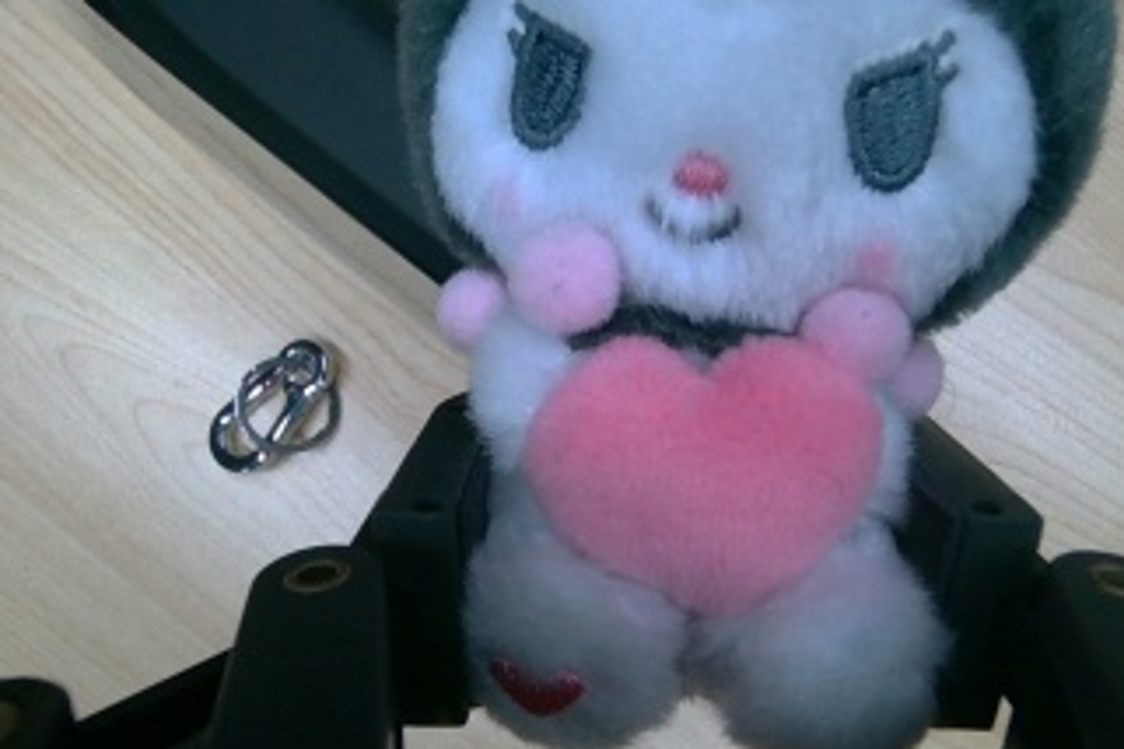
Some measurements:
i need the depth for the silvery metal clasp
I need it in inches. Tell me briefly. Approximately 9.2 inches.
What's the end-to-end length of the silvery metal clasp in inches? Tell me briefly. close to 1.7 inches
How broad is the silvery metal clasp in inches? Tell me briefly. Around 1.1 inches across.
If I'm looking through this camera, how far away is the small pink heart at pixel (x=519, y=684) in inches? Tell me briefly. Approximately 3.0 inches.
